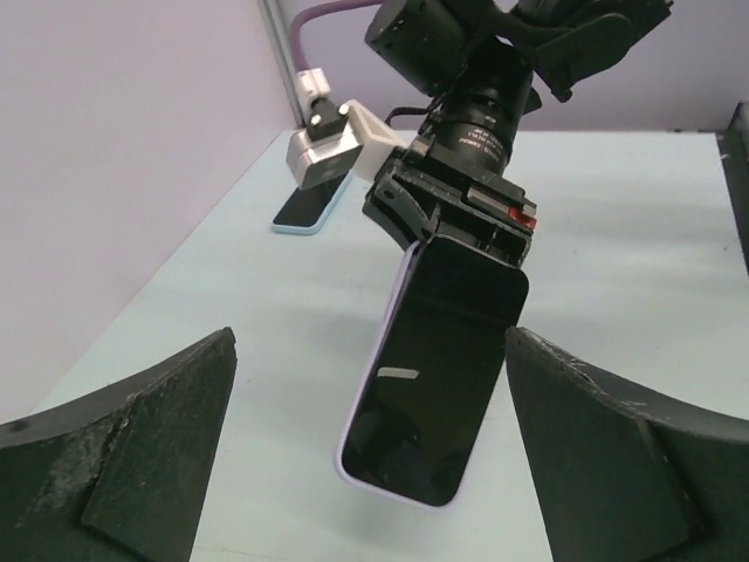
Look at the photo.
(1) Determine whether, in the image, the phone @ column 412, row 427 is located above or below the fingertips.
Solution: Below
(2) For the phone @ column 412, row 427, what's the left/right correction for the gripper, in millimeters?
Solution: Right: 20 mm
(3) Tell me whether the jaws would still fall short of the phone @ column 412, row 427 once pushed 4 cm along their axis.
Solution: No
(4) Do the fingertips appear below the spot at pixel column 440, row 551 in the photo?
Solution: No
